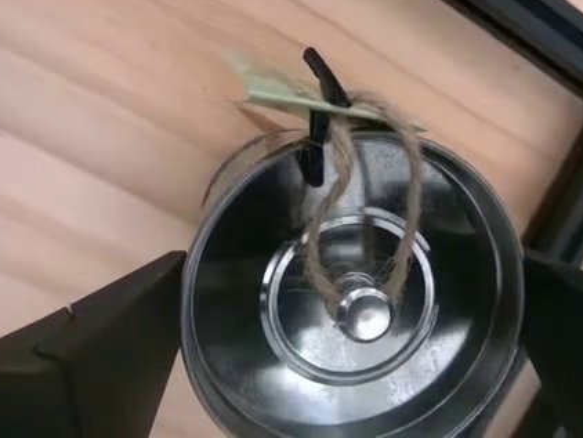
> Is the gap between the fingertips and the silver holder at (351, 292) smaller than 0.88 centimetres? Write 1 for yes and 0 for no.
0
